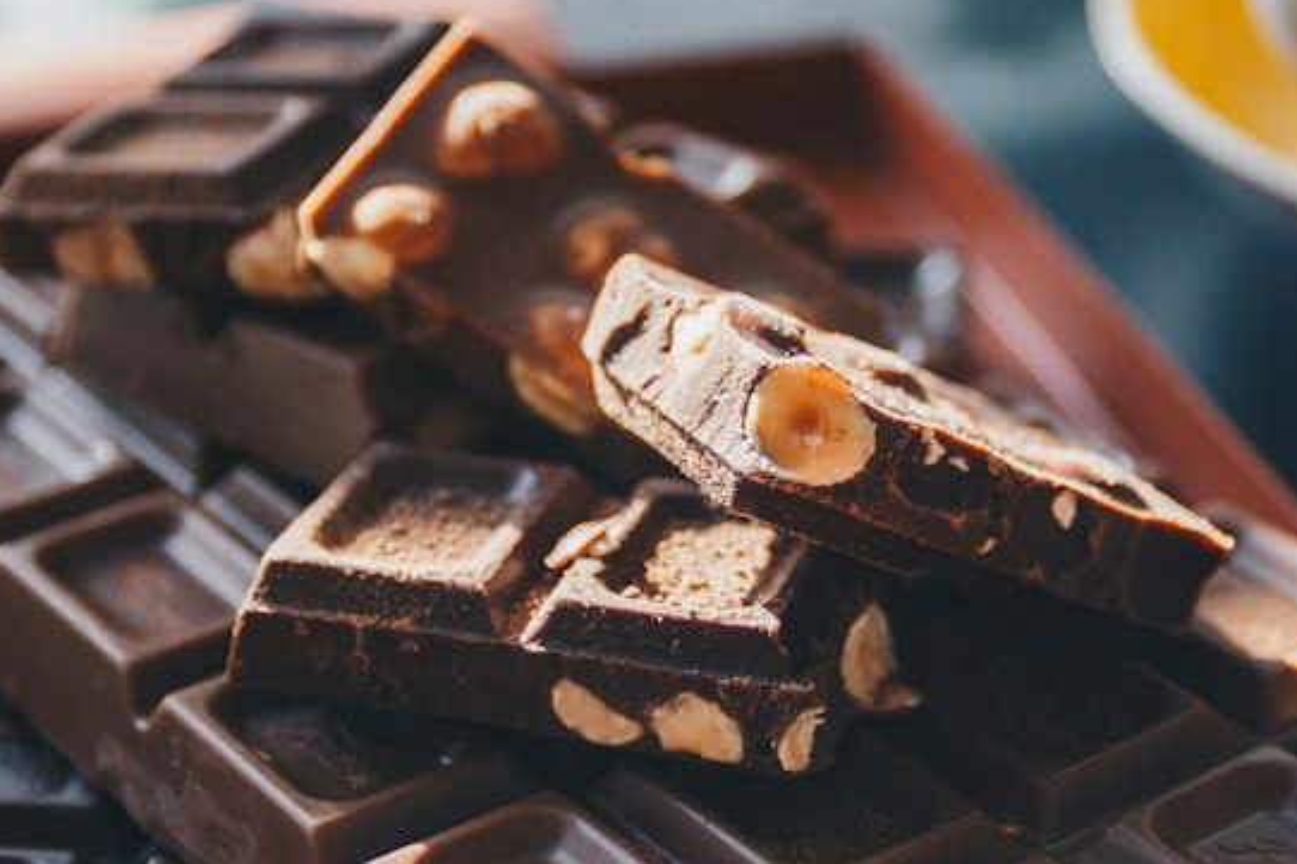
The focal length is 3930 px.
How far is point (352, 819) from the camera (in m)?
0.294
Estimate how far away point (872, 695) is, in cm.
30.2
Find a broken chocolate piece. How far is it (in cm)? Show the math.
Location: (565, 611)
Endpoints: (264, 568), (891, 659)
Size in the image = √((891 − 264)² + (659 − 568)²) = 634 px
Real size ≈ 4.8 cm
Depth = focal length × real size ÷ size in the image = 3930 × 4.8 ÷ 634 = 29.8 cm
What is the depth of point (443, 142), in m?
0.333
